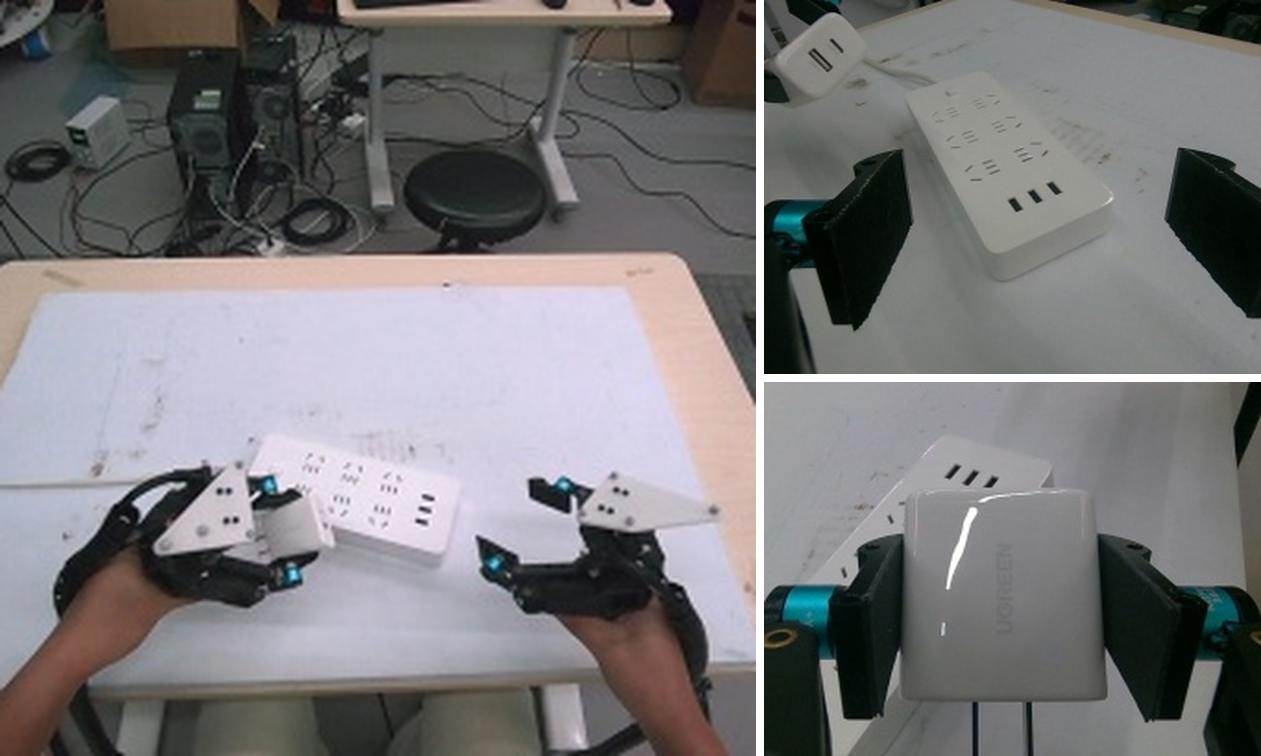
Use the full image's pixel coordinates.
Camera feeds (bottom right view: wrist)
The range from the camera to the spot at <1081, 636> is 8.3 cm.
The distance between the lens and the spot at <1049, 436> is 29.7 cm.
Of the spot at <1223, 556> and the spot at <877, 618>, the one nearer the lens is the spot at <877, 618>.
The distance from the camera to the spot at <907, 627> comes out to 8.1 cm.
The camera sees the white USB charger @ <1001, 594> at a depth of 8.2 cm.
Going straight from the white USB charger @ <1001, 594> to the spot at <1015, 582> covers 0.4 cm.
